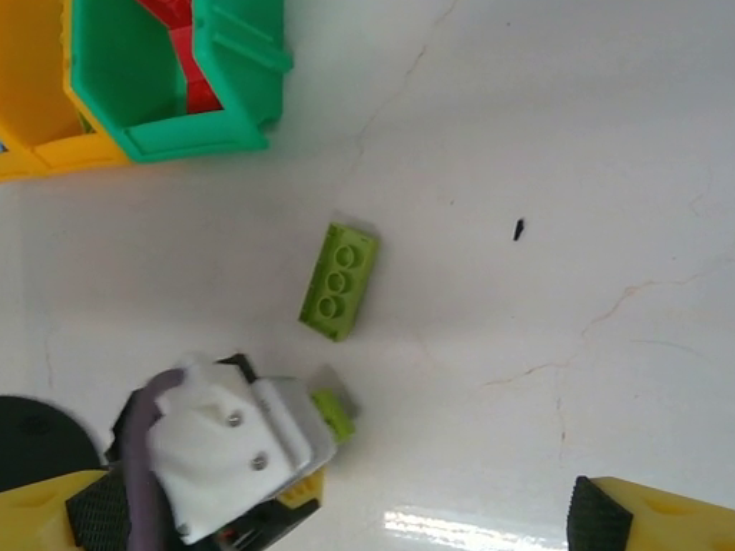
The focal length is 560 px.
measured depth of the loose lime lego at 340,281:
33.1 cm.
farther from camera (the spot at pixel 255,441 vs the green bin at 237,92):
The green bin at 237,92.
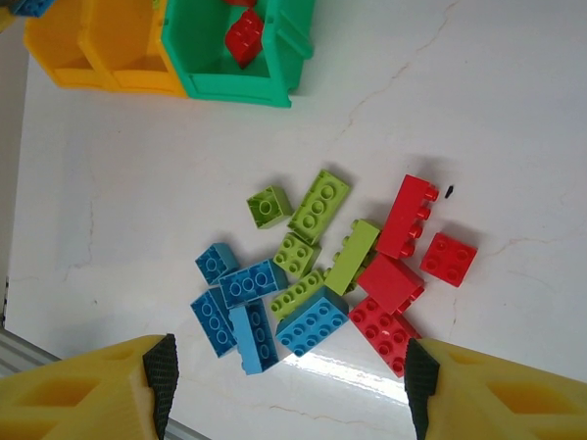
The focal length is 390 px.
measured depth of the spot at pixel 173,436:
44.8 cm.
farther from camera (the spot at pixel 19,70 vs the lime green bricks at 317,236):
The spot at pixel 19,70.
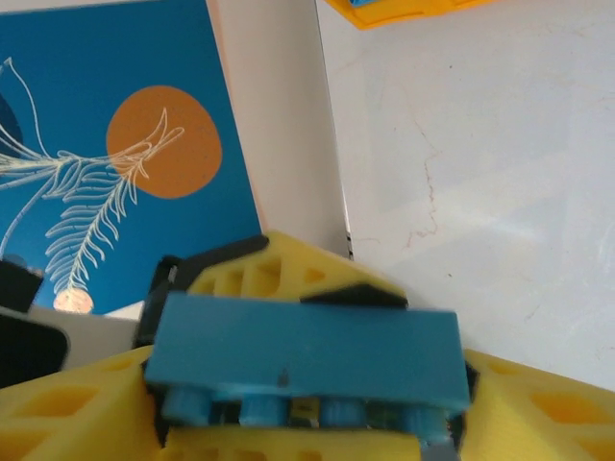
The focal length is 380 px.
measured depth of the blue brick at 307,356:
7.3 cm.
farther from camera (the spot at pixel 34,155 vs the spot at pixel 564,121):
The spot at pixel 34,155.
